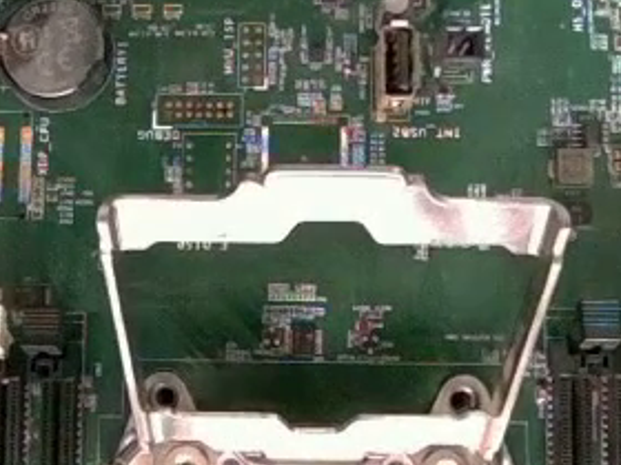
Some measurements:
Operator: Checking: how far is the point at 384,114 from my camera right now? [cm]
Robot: 17.1
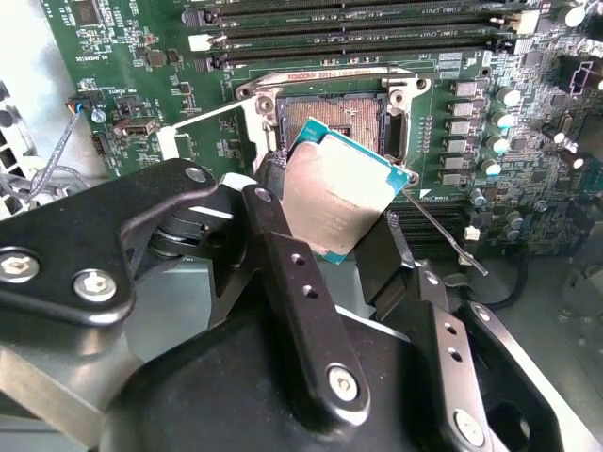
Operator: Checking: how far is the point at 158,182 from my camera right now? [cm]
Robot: 9.3
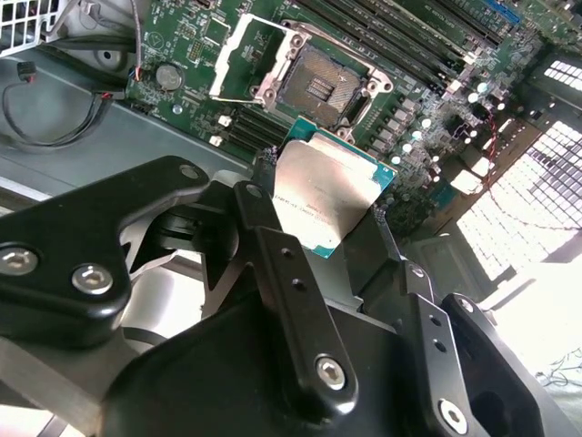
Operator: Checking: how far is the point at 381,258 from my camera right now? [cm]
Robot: 13.1
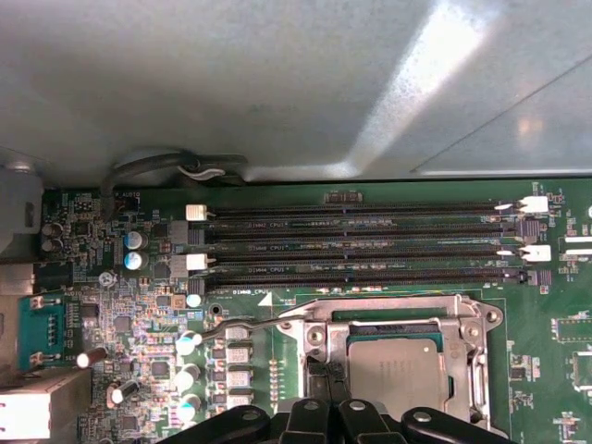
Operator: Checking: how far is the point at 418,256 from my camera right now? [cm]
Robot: 16.5
